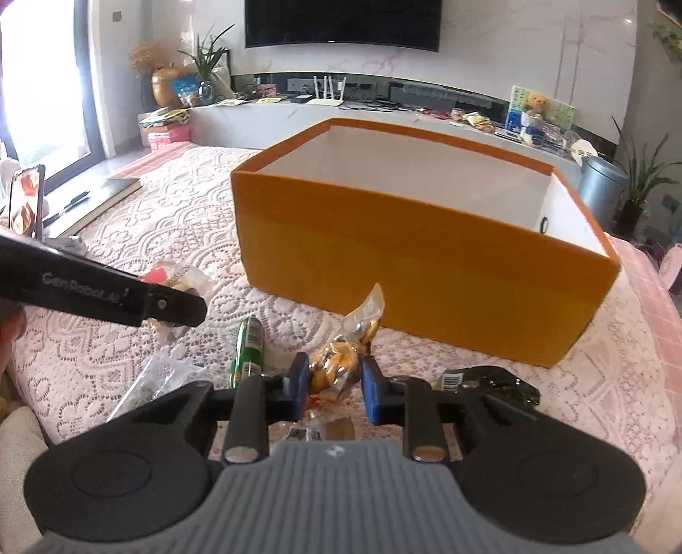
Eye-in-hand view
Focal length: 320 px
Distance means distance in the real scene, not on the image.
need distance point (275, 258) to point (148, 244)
approximately 21.3 centimeters
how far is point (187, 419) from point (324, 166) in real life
approximately 37.8 centimeters
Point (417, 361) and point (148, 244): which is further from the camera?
point (148, 244)
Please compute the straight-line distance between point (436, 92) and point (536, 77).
approximately 62.4 centimeters
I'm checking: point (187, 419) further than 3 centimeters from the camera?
yep
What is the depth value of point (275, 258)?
approximately 26.0 centimeters
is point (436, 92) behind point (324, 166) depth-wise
yep
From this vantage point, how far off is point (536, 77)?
approximately 121.8 centimeters
